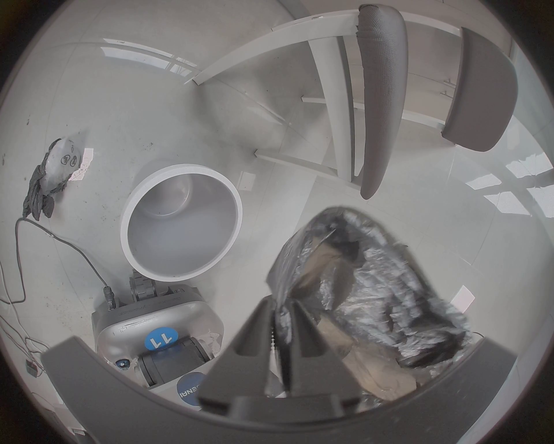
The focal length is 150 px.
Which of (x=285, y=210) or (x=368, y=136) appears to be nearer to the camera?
(x=368, y=136)

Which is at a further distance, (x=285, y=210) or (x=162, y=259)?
(x=285, y=210)

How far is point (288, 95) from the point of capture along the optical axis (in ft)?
1.688

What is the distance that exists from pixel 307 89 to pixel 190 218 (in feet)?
2.499

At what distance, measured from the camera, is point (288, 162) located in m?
0.457

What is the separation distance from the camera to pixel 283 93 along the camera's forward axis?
0.490 meters

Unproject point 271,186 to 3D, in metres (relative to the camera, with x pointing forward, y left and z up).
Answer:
(0.729, 0.026, 0.177)

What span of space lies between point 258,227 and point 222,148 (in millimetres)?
465

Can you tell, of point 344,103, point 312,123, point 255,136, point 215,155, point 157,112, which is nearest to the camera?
point 344,103

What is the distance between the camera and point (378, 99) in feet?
0.383

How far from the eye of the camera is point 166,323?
0.281 m

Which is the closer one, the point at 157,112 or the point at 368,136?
the point at 368,136

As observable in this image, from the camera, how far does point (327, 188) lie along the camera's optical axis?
3.249 feet

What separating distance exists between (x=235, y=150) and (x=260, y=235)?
0.507 metres

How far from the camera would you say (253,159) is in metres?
0.568

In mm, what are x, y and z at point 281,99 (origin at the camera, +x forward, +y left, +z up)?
(503, -20, 501)

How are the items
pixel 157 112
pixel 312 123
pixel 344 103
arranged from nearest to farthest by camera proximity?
1. pixel 344 103
2. pixel 157 112
3. pixel 312 123

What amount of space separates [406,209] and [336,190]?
0.465m

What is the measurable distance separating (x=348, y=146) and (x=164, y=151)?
44.8 centimetres

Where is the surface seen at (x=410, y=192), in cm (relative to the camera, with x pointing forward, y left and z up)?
(67.0, -77.4, 16.6)

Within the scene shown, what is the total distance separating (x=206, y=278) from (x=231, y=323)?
778mm

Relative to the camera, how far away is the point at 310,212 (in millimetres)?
1088

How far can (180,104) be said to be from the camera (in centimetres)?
28.6
